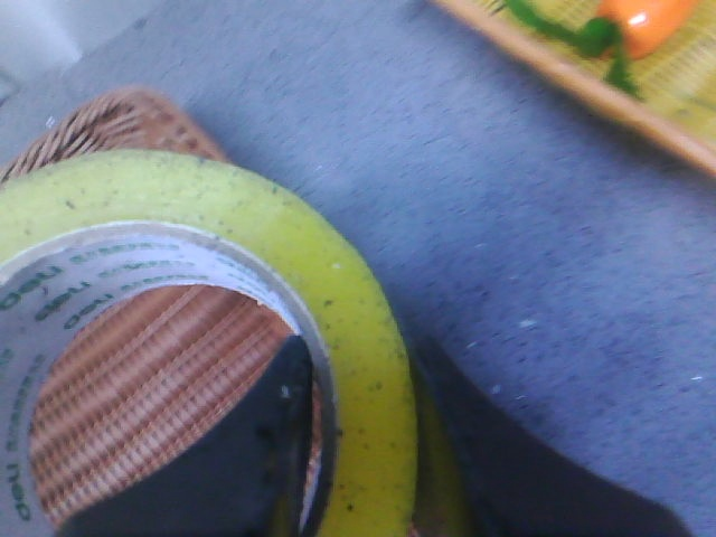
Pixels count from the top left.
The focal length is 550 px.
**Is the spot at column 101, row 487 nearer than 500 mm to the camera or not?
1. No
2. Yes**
2

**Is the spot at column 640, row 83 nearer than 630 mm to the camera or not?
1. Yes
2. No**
1

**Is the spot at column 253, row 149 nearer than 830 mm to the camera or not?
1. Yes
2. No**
1

